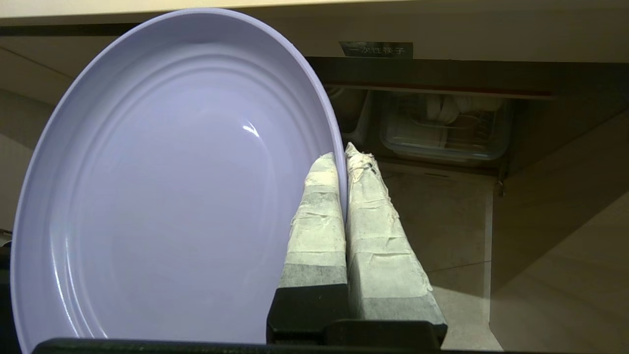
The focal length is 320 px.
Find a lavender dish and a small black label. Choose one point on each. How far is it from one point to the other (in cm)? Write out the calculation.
Lavender dish: at (167, 196), depth ≈ 17.9 cm
Small black label: at (375, 49), depth ≈ 27.7 cm
Difference in the image plane ≈ 18.5 cm
Depth difference = 27.7 − 17.9 = 9.8 cm
Distance = √(difference in the image plane² + depth difference²) = √(18.5² + 9.8²) = 20.9 cm
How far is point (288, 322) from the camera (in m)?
0.067
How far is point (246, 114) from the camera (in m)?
0.168
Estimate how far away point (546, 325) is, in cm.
51.6
